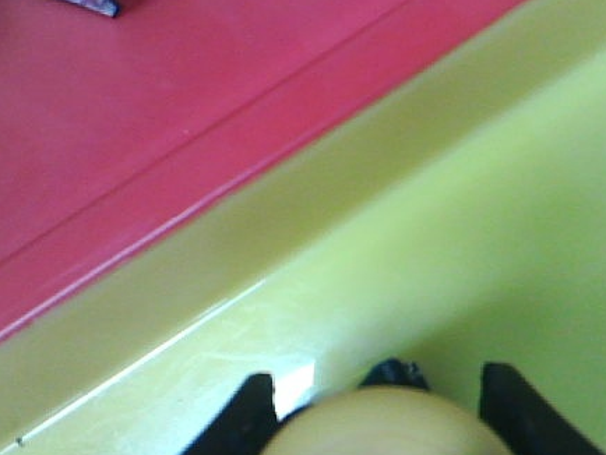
Give me the in-plane correction for aiming the gripper at the yellow tray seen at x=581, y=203. In meters, please. Return JSON. Positive means left and up.
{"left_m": -0.050, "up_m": 0.018}
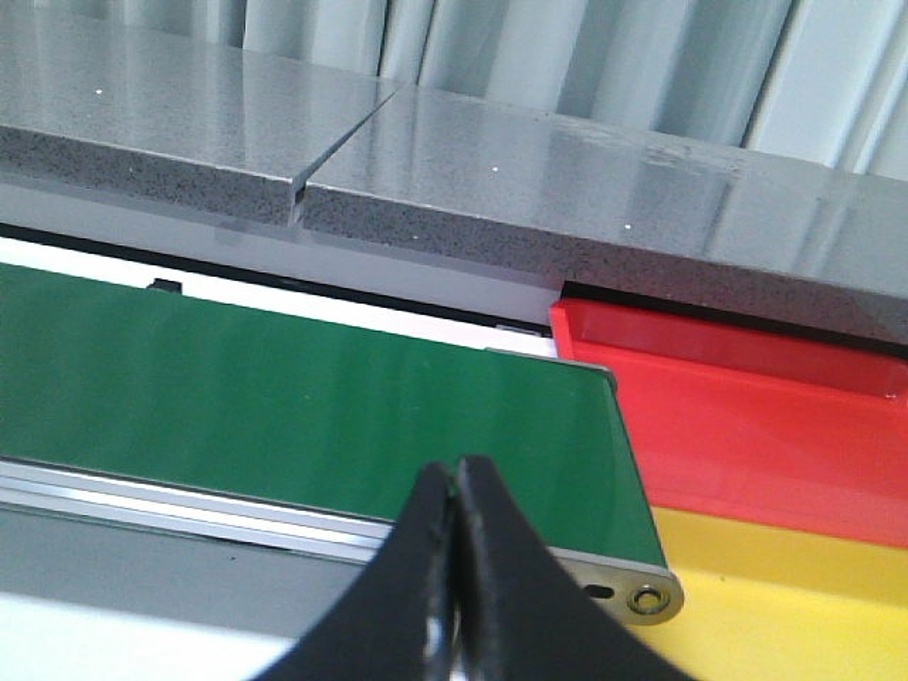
Give me the in-plane correction for aiming the gripper at the yellow tray seen at x=783, y=603. In meters, please. Return JSON. Use signs: + is left and up.
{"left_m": -0.162, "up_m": -0.177}
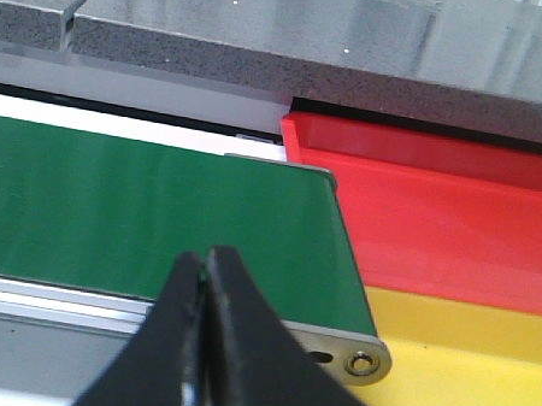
Give me the in-plane correction for aiming the gripper at the yellow tray seen at x=478, y=370. In meters, please. Return JSON. Use signs: + is left and up.
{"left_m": -0.159, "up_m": -0.178}
